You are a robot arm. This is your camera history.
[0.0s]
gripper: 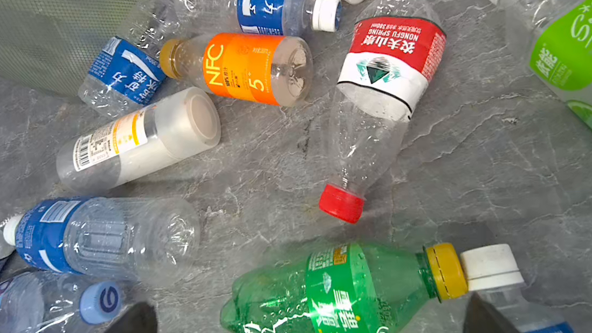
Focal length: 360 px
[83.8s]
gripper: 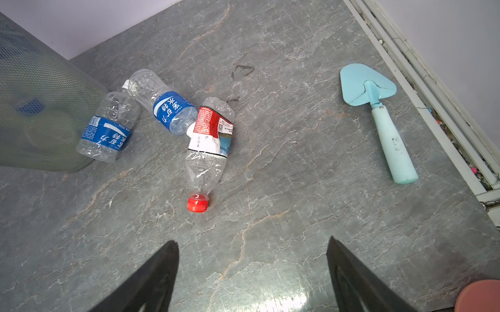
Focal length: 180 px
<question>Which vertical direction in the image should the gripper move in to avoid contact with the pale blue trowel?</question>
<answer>down</answer>
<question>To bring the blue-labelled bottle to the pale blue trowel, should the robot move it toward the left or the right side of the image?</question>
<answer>right</answer>
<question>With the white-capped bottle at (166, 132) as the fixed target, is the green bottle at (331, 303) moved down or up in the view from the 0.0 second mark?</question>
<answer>up</answer>
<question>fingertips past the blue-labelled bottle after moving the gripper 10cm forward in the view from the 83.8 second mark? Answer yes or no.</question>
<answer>no</answer>
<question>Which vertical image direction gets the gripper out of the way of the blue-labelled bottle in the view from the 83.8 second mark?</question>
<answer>down</answer>
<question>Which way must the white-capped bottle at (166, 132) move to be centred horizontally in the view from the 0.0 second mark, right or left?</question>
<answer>right</answer>
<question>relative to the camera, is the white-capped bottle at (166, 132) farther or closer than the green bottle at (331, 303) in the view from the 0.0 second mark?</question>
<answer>farther</answer>
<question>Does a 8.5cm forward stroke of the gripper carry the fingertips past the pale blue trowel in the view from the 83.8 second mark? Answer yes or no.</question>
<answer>no</answer>
